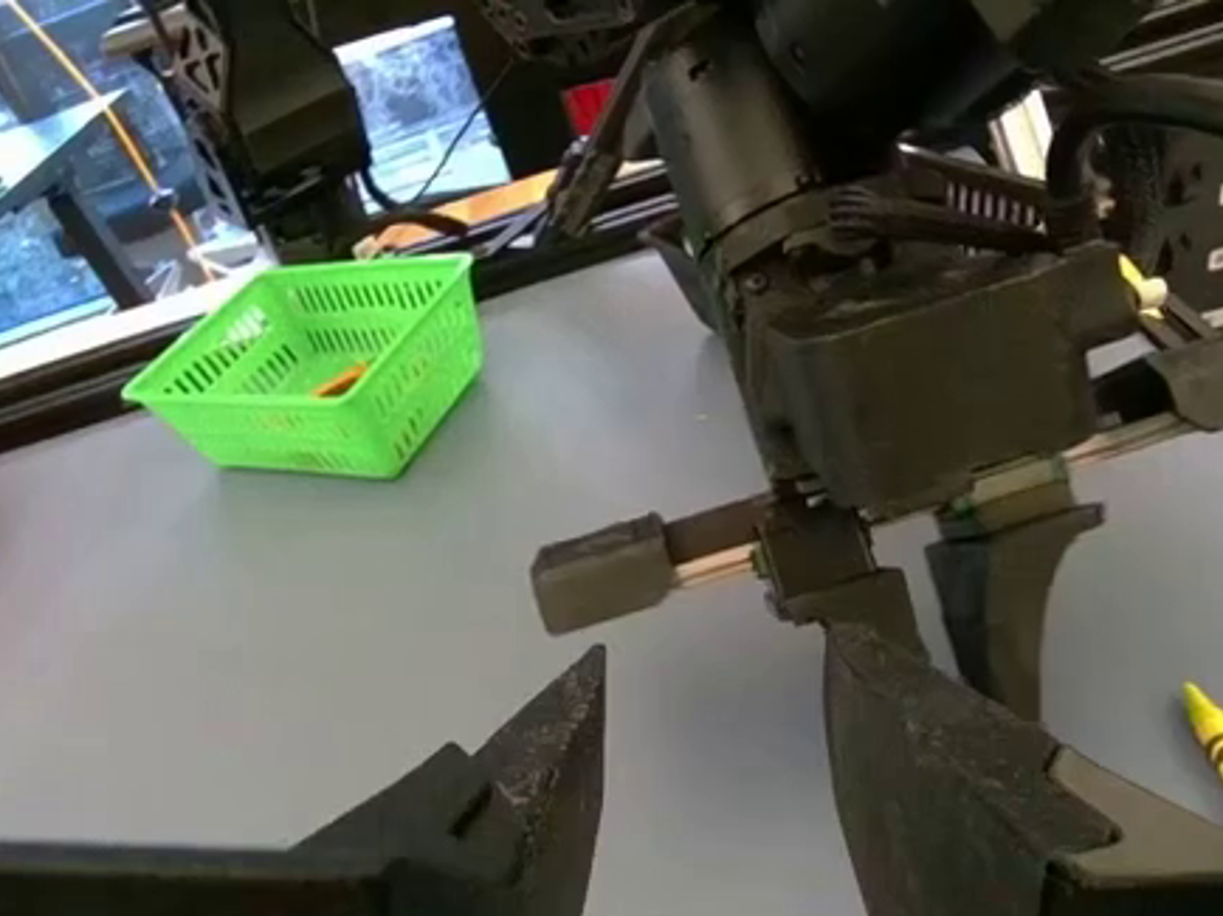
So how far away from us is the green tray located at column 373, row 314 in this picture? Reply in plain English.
The z-distance from the camera to the green tray located at column 373, row 314 is 19.1 inches.
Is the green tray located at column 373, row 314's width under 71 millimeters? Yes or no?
no
